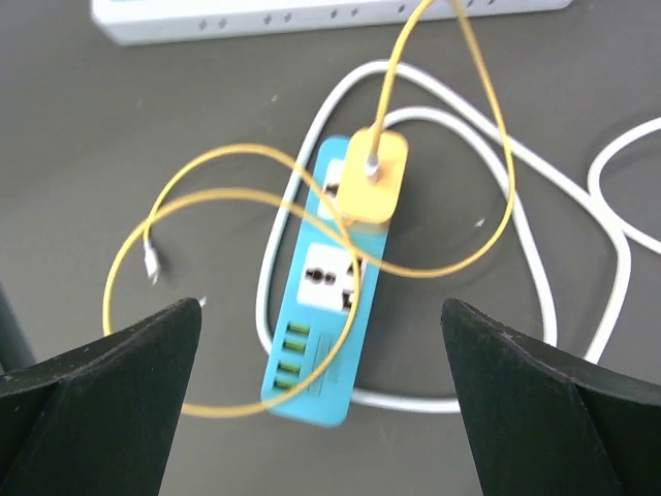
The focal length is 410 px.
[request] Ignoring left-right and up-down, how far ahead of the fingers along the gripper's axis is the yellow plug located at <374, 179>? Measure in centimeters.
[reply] ~5.7 cm
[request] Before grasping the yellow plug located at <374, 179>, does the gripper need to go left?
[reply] no
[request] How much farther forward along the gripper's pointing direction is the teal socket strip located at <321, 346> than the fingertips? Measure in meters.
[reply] ~0.022 m
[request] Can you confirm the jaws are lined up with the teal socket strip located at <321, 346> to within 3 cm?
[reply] no
